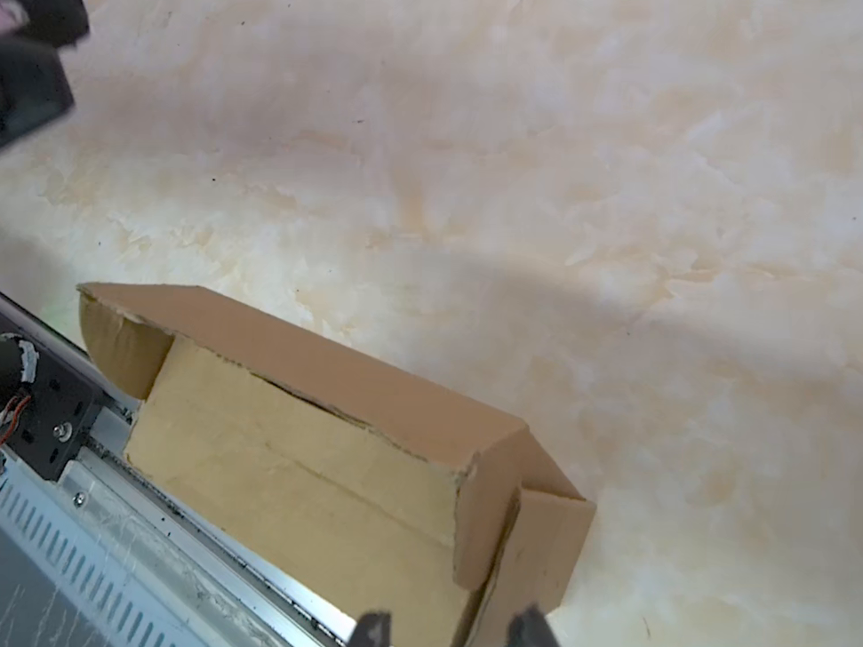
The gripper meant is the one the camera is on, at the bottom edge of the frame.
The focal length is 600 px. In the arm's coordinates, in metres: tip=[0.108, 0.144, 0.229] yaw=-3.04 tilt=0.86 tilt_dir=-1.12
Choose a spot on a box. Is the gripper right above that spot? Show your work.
Box: at (400, 493)
Where the gripper would land: (615, 568)
Offset right in the picture: about -0.045 m
Offset up in the picture: about 0.027 m
Picture right, in the arm's axes = (cos(yaw), sin(yaw)) = (cos(-3.04), sin(-3.04)) = (-0.995, -0.101)
Picture up, in the arm's axes = (-sin(yaw), cos(yaw)) = (0.101, -0.995)
Move = offset right * picture right + offset up * picture up = -0.045 * (-0.995, -0.101) + 0.027 * (0.101, -0.995) = (0.048, -0.022) m
Goal = tip + move = (0.108, 0.144) + (0.048, -0.022) = (0.156, 0.122) m
Length of the move = sqrt(0.048^2 + (-0.022)^2) = 0.053 m
Lined up (within 0.02 m)? 0.053 >= 0.02, so no
